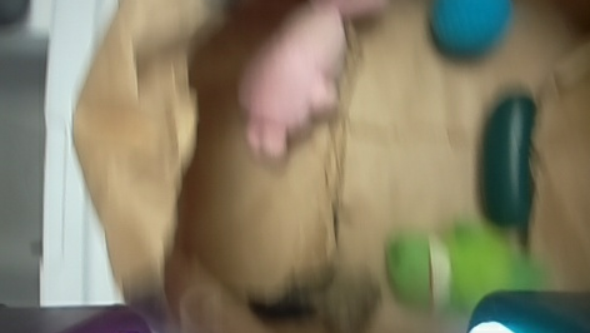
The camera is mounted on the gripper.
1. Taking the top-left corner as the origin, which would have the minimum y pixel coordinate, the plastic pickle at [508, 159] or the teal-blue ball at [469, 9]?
The teal-blue ball
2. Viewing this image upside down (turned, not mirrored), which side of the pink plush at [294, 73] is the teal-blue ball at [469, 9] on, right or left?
Left
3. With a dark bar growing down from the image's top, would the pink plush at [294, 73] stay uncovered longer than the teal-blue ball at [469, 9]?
Yes
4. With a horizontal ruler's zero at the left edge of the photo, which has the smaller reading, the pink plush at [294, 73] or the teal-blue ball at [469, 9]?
The pink plush
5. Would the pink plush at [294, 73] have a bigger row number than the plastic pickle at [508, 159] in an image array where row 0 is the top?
No
